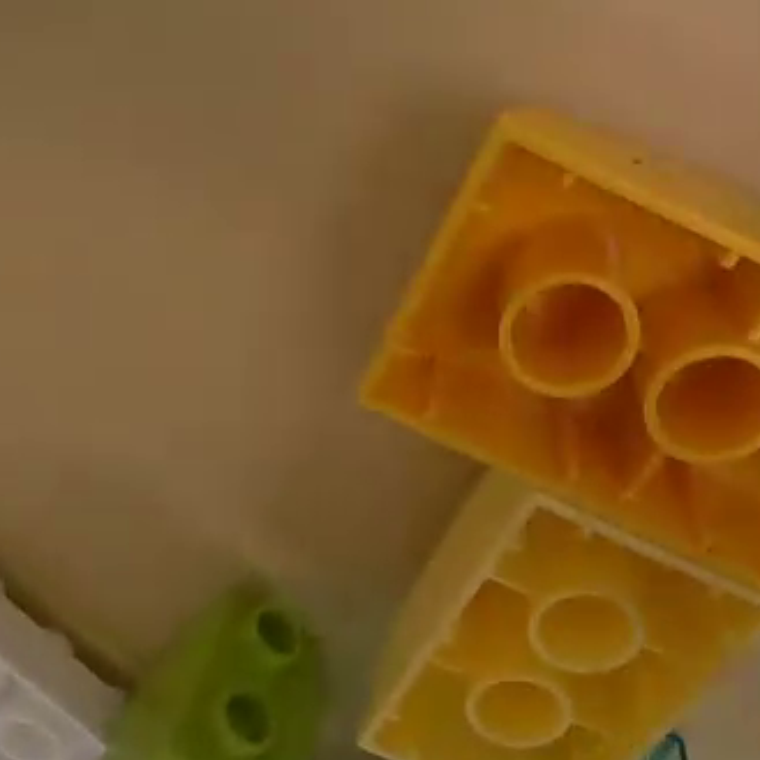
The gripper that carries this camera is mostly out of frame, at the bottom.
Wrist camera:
How far off are the gripper fingertips from the smaller yellow block near 613,712? Measure in mm. Roughly is fine. Tell me briefly.
Around 40 mm to the smaller yellow block near 613,712.
Are my finger tips less than 90 mm off from the orange-yellow block near 664,446?
Yes.
